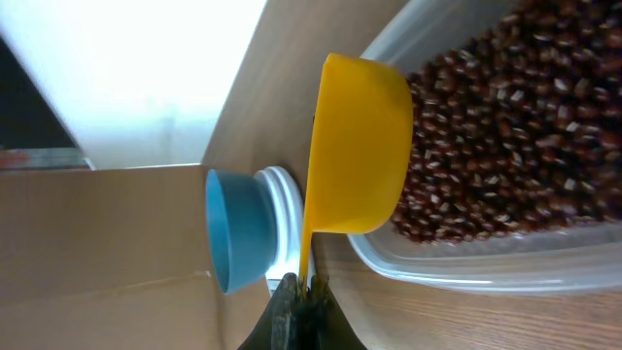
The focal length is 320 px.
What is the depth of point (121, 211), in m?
1.093
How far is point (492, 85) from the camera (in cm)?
14.3
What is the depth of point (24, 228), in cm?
96.5
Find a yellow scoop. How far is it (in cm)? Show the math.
Location: (362, 139)
Edges: (309, 166), (404, 179)
Span in the image = sqrt((404 - 309)**2 + (179 - 166)**2) = 96 px
Real span ~ 3.0 cm
Depth = focal length * real span / span in the image = 320 * 3.0 / 96 = 10.0 cm
